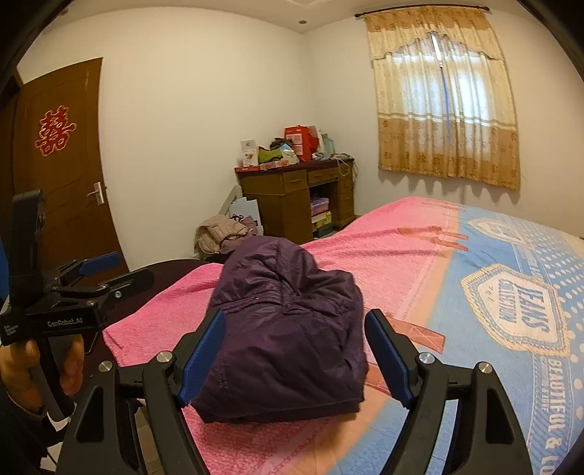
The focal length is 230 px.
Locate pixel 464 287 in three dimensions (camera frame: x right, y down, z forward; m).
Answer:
(0.443, 0.093, 0.470)

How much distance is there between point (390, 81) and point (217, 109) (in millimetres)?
1544

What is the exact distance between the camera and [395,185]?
2002mm

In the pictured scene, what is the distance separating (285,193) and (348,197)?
2.965ft

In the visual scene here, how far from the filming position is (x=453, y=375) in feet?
0.213

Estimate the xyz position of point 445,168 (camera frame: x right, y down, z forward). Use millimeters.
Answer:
(1296, -715, 1544)

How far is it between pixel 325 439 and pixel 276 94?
8.033 feet

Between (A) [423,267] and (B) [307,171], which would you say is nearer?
(A) [423,267]

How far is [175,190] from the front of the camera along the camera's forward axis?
147.0 centimetres

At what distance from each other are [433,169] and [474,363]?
6.114 feet

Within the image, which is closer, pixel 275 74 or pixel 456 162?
pixel 456 162

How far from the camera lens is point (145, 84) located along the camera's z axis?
1002 mm

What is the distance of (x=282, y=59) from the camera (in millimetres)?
1756

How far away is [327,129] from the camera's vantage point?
219.0 centimetres

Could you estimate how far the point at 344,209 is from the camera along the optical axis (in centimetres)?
226.5

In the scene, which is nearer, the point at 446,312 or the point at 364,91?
the point at 446,312

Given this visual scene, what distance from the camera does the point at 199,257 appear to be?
167.7 cm

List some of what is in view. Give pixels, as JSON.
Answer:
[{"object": "brown door", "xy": [62, 175]}]
